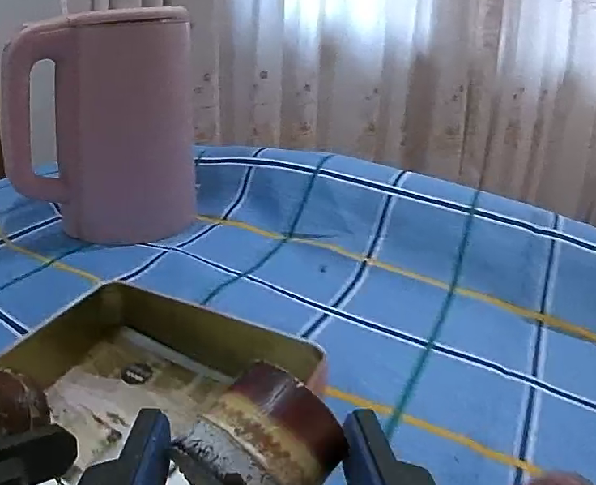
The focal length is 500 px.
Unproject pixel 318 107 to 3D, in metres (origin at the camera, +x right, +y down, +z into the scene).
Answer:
(0.058, -0.359, 1.292)

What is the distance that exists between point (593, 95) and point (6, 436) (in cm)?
220.4

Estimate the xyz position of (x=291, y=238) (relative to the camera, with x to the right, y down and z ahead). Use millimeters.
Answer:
(-6, -4, 460)

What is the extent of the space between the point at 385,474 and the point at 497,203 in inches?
15.30

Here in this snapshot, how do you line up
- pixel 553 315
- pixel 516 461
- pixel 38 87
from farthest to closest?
pixel 38 87 → pixel 553 315 → pixel 516 461

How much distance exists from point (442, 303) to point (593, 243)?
0.152 metres

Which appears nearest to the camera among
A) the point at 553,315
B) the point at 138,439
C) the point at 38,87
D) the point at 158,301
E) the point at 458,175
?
the point at 138,439

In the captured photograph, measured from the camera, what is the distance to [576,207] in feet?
6.472

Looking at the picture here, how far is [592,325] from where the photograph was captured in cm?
34.7

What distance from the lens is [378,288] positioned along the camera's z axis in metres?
0.396

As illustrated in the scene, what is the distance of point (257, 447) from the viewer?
0.098 meters

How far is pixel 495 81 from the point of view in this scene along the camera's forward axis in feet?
4.777

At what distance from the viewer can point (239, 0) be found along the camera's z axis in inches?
40.26

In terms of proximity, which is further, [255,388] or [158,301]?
[158,301]

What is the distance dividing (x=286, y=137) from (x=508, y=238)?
884 mm

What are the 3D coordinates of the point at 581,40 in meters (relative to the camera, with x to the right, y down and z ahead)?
(1.156, -0.837, 1.668)

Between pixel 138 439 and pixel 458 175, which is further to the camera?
pixel 458 175

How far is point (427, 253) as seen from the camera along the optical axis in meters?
0.420

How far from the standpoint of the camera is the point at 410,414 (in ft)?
0.881

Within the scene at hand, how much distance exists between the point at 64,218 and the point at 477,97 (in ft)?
4.415

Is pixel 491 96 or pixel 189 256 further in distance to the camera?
pixel 491 96

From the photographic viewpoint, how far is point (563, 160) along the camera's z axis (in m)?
1.851

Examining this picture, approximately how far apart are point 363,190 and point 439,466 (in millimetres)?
284
